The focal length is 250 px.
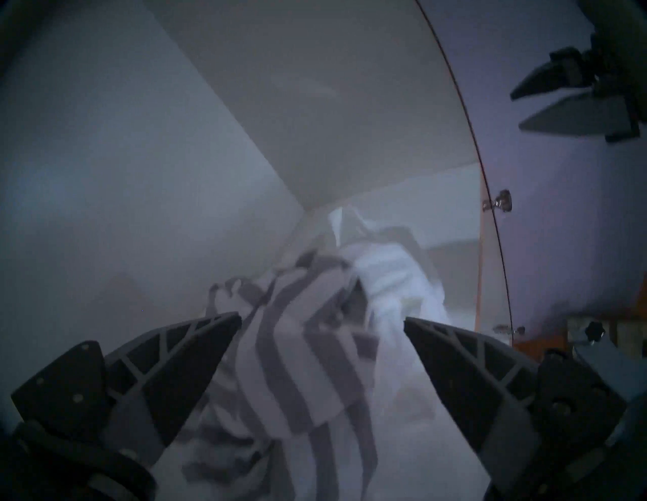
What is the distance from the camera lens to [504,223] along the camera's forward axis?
0.53 metres

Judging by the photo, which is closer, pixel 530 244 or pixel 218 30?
pixel 218 30

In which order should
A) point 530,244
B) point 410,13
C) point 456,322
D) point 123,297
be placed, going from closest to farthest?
point 456,322
point 410,13
point 123,297
point 530,244

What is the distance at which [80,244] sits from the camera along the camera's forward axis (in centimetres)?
36.5

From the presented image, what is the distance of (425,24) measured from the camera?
0.34m

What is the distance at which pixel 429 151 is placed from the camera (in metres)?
0.51

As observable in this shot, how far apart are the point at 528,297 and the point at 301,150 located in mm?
788

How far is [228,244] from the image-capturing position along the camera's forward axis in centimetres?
59.4

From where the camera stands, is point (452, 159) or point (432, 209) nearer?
point (432, 209)

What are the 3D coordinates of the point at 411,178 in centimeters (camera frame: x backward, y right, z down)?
(-57.3, 21.5, -16.9)

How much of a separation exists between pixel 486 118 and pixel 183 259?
662 millimetres

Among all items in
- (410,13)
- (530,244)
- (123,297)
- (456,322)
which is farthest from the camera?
(530,244)

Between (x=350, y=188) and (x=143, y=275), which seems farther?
(x=350, y=188)

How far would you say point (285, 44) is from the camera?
1.467 feet

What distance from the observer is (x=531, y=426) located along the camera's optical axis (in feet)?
0.14

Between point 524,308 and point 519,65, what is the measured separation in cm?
70.6

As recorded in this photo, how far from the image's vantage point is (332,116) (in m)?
0.53

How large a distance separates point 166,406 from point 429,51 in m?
0.54

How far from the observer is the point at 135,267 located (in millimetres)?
436

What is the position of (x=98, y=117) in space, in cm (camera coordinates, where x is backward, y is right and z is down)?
(-38.9, -44.4, -26.1)

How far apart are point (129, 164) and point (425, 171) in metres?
0.63

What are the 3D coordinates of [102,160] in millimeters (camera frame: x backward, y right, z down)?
(-399, -422, -170)

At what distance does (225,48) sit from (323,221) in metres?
0.49
